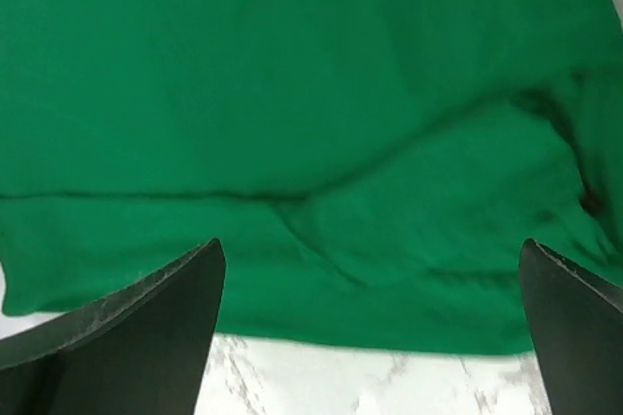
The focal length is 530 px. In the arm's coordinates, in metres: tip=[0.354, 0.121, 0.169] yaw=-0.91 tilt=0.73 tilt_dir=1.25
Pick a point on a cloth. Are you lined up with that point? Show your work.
Cloth: pixel (350, 71)
Spot straight below the gripper: (492, 155)
Gap right in the picture ≈ -0.086 m
Gap up in the picture ≈ 0.040 m
Picture right, in the arm's axes = (cos(yaw), sin(yaw)) = (cos(-0.91), sin(-0.91)) = (0.614, -0.790)
Picture up, in the arm's axes = (-sin(yaw), cos(yaw)) = (0.790, 0.614)
Move = gap right · picture right + gap up · picture up = -0.086 · (0.614, -0.790) + 0.040 · (0.790, 0.614) = (-0.021, 0.092) m
Target = tip + move = (0.354, 0.121) + (-0.021, 0.092) = (0.333, 0.213) m
Distance to move = √((-0.021)² + 0.092²) = 0.094 m
Lined up (within 0.02 m)? 0.094 ≥ 0.02, so no
